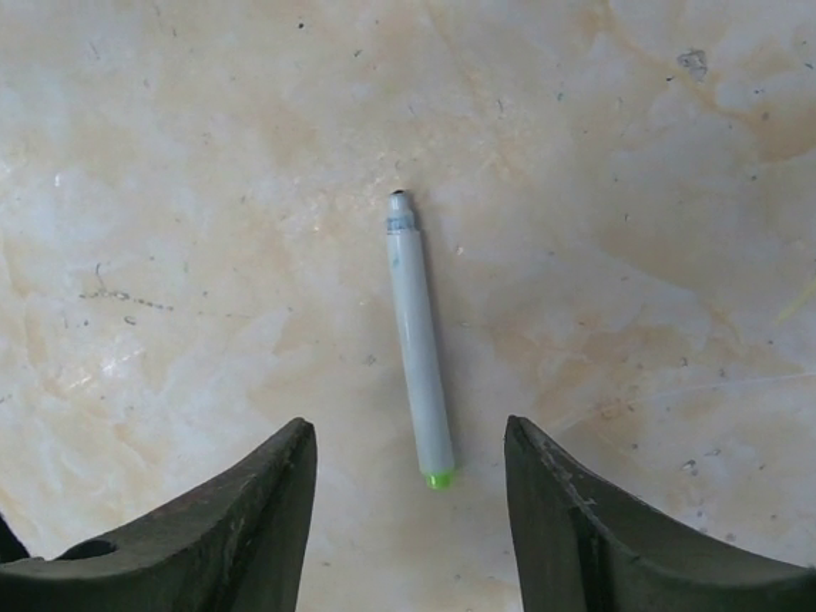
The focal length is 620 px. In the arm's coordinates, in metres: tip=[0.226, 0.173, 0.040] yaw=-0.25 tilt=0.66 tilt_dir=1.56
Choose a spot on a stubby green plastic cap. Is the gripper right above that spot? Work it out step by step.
Stubby green plastic cap: at (437, 480)
Going straight down, the gripper lands at: (430, 396)
Error right in the picture ≈ 0.003 m
Error up in the picture ≈ -0.023 m
Picture right, in the arm's axes = (cos(yaw), sin(yaw)) = (cos(-0.25), sin(-0.25)) = (0.969, -0.247)
Picture up, in the arm's axes = (-sin(yaw), cos(yaw)) = (0.247, 0.969)
Move = error right × picture right + error up × picture up = 0.003 × (0.969, -0.247) + (-0.023) × (0.247, 0.969) = (-0.003, -0.023) m
Target = tip + move = (0.226, 0.173) + (-0.003, -0.023) = (0.223, 0.150) m
Distance to move = √((-0.003)² + (-0.023)²) = 0.023 m
Lined up (within 0.02 m)? 0.023 ≥ 0.02, so no
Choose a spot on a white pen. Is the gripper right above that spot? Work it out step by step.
White pen: at (408, 271)
Going straight down, the gripper lands at: (430, 396)
Error right in the picture ≈ -0.006 m
Error up in the picture ≈ 0.036 m
Picture right, in the arm's axes = (cos(yaw), sin(yaw)) = (cos(-0.25), sin(-0.25)) = (0.969, -0.247)
Picture up, in the arm's axes = (-sin(yaw), cos(yaw)) = (0.247, 0.969)
Move = error right × picture right + error up × picture up = -0.006 × (0.969, -0.247) + 0.036 × (0.247, 0.969) = (0.003, 0.036) m
Target = tip + move = (0.226, 0.173) + (0.003, 0.036) = (0.229, 0.209) m
Distance to move = √(0.003² + 0.036²) = 0.036 m
Lined up (within 0.02 m)? 0.036 ≥ 0.02, so no
